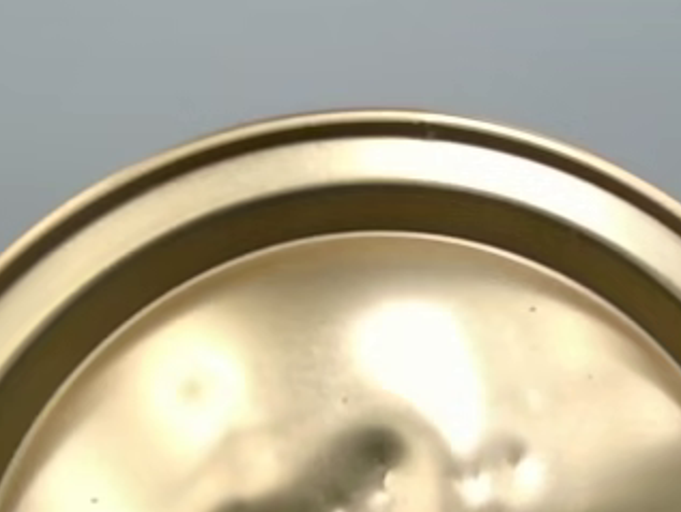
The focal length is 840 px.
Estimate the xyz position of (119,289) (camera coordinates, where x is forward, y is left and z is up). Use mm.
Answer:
(156, 39, -6)

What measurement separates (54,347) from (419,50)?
33.1cm

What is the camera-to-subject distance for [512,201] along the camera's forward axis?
0.497 feet

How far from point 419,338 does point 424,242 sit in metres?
0.019

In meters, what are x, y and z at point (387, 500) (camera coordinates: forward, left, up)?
(0.142, -0.008, -0.042)

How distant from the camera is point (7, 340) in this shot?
150mm

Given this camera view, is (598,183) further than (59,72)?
No

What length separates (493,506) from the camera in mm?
141

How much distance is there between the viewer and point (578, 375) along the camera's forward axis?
148mm

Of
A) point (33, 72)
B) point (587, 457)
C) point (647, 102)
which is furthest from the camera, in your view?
point (647, 102)

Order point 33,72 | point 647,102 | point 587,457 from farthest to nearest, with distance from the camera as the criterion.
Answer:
point 647,102 > point 33,72 > point 587,457

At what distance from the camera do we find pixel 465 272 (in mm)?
156

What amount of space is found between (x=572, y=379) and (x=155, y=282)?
7.8cm

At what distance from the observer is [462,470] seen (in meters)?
0.143

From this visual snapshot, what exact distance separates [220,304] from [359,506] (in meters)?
0.045

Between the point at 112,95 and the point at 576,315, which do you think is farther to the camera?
the point at 112,95

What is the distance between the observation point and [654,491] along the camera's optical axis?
5.49 inches

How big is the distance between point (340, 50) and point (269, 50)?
35 millimetres

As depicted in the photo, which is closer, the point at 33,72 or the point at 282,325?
the point at 282,325

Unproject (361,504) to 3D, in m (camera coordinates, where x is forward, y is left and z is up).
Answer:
(0.142, -0.004, -0.043)

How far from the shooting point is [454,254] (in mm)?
158

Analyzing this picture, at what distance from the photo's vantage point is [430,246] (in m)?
0.159
